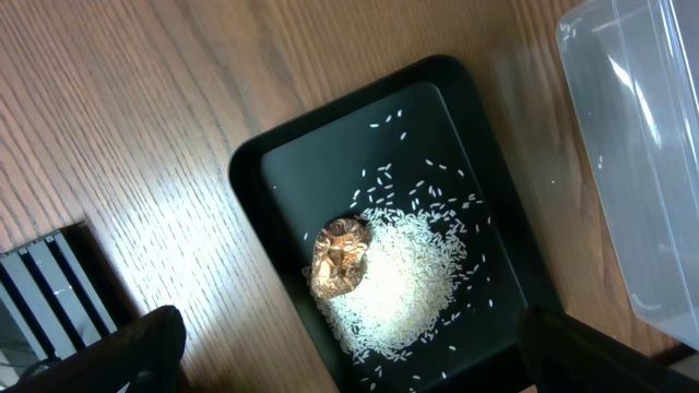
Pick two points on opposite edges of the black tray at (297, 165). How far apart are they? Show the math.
Actual size ≈ 19.4 cm
Edge pixels: (295, 306), (519, 202)
Apparent size = √((519 - 295)² + (306 - 202)²) = 247 px
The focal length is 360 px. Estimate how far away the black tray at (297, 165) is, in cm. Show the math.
Depth = focal length · actual size / apparent size = 360 · 19.4 / 247 = 28.3 cm
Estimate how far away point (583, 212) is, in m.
0.319
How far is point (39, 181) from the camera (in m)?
0.268
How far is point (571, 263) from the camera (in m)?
0.324
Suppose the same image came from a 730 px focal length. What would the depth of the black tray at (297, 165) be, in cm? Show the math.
Depth = focal length · actual size / apparent size = 730 · 19.4 / 247 = 57.3 cm
